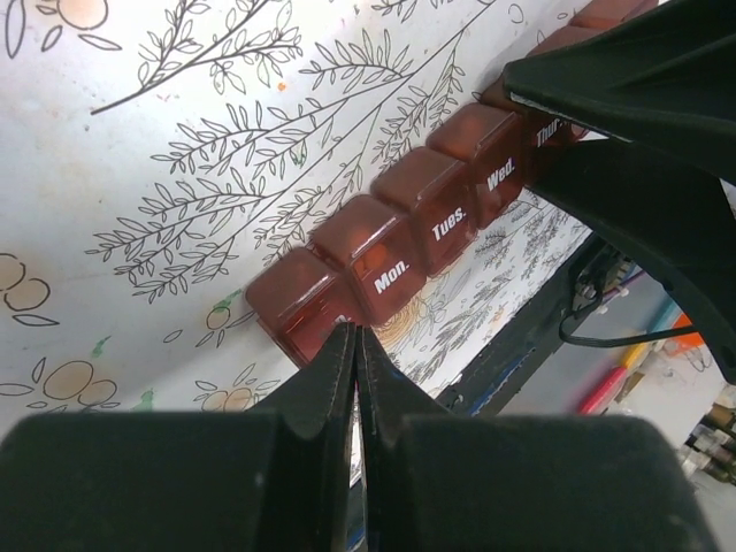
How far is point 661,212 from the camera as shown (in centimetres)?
16.9

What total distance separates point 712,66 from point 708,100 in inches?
0.48

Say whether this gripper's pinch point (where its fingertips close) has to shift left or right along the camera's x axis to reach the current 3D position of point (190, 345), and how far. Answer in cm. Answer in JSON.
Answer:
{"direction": "left", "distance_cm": 5.2}

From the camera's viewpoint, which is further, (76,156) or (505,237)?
(505,237)

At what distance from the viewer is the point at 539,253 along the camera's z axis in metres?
0.286

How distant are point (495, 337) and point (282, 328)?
21.3 centimetres

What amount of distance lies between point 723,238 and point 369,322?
0.130m

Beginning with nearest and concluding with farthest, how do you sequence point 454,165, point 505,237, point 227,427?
point 227,427
point 454,165
point 505,237

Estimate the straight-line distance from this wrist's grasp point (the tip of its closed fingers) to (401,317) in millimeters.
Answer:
69

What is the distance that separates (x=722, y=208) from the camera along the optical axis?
0.164m

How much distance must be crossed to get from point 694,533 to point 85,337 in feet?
0.422

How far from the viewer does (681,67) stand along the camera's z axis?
0.129 metres

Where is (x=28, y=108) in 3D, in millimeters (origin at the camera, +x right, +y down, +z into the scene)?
(-64, -33, 87)

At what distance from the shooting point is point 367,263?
0.463 ft

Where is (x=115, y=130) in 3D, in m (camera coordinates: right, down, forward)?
(-0.054, -0.033, 0.098)

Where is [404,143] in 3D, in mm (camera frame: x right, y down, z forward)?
(16, -48, 158)

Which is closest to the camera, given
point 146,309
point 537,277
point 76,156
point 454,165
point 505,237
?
point 76,156

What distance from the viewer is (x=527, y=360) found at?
1.242 feet

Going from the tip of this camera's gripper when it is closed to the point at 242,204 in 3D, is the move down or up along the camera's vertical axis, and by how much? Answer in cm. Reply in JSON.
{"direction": "up", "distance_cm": 4.0}

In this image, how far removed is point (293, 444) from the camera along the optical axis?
0.040 m

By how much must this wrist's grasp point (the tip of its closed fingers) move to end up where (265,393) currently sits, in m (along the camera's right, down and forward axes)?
(-0.035, 0.027, 0.027)

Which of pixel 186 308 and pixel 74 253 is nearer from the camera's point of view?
pixel 74 253

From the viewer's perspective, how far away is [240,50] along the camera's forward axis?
10.7cm

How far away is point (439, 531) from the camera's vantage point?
29 mm

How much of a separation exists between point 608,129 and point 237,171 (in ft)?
0.371

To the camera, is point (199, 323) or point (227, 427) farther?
point (199, 323)

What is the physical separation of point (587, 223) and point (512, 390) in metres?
0.248
